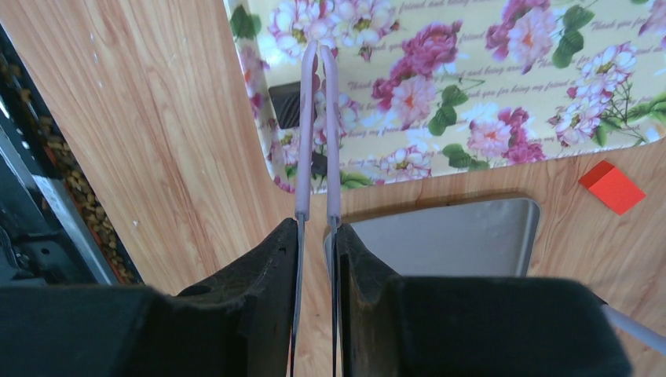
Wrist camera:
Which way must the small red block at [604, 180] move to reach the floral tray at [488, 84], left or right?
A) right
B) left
B) left
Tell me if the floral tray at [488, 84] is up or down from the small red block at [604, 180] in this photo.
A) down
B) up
B) up
